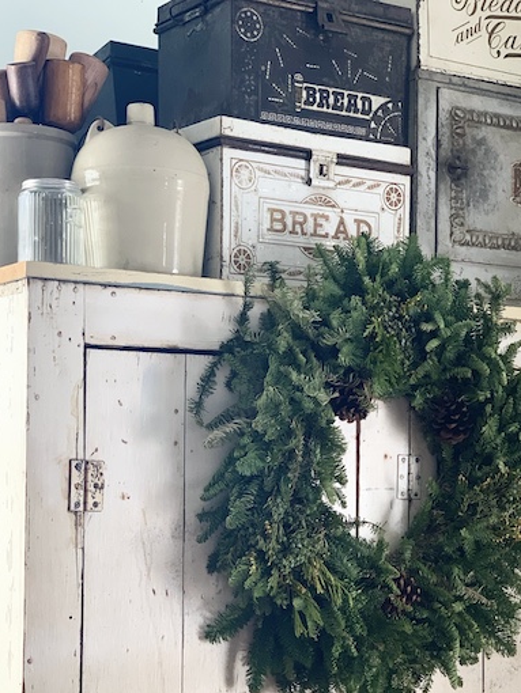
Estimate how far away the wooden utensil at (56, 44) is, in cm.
173.8
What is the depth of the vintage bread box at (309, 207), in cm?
170.4
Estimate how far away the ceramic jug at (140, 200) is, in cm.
156.4
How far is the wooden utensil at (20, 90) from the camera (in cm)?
169.0
